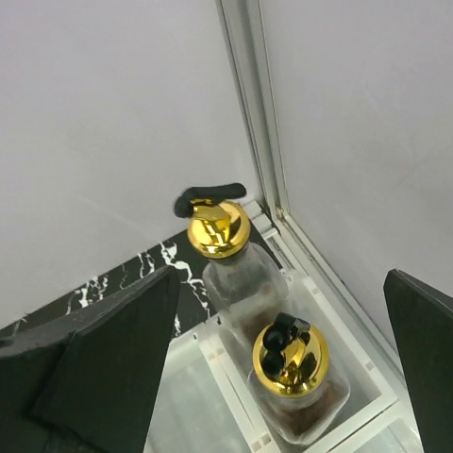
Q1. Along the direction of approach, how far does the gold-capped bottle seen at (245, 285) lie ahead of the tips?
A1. About 5.0 centimetres.

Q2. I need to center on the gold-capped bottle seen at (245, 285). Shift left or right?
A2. Left.

